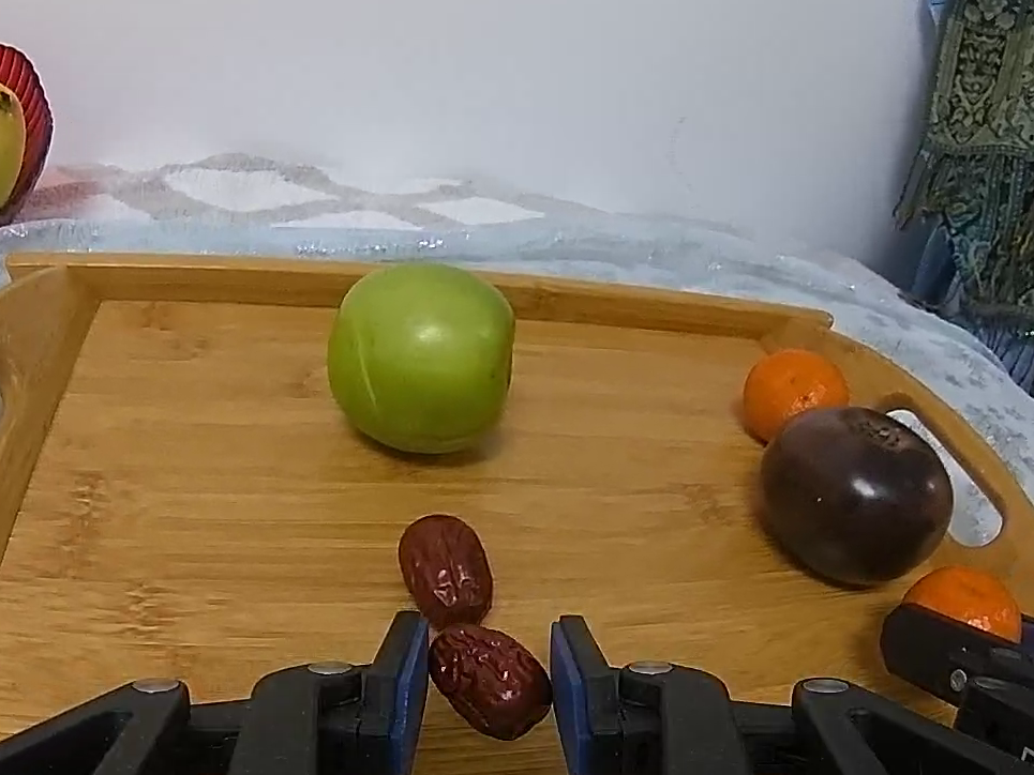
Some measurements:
Input: If the camera can't move and both are equally far away, which of the round green apple or the red date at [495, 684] would need a more wide-angle setting to fill the picture?
(1) the round green apple (2) the red date
Output: (1)
Input: Which way, left or right in the camera view, would the red date need to slide to close the horizontal gap with the round brownish-orange fruit at [959, 593]?
(1) right (2) left
Output: (1)
Input: Trimming the picture from its right side, which would disappear sooner: the round green apple or the round brownish-orange fruit at [959, 593]?
(1) the round brownish-orange fruit (2) the round green apple
Output: (1)
Input: With only a small cloth at hand, which would be harder to cover completely, the round green apple or the red date?
(1) the red date (2) the round green apple
Output: (2)
Input: If the gripper always grabs whichever remaining object is closest to the camera, would it grab the round green apple earlier than the red date?
(1) no (2) yes
Output: (1)
Input: Suppose a robot must pull the wooden tray at [174, 501], not push it, so it ends up further off-centre in the image. Which side of the wooden tray at [174, 501] should the gripper hold, left or right?
(1) right (2) left
Output: (2)
